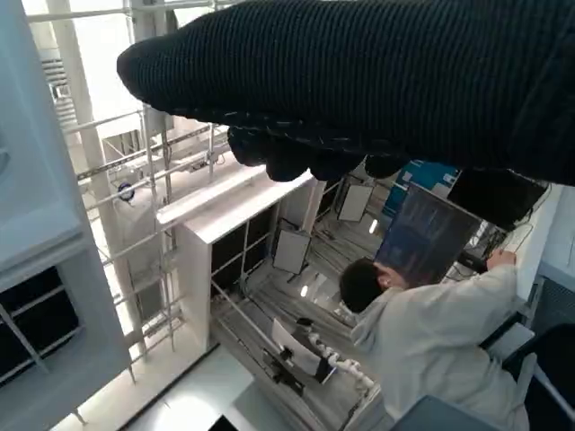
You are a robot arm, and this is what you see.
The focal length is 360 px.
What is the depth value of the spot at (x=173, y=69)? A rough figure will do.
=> 8 cm
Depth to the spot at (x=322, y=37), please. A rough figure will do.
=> 6 cm
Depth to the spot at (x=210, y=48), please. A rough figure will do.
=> 7 cm
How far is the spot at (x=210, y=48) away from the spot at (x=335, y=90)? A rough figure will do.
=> 3 cm
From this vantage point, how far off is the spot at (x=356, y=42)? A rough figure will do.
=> 6 cm
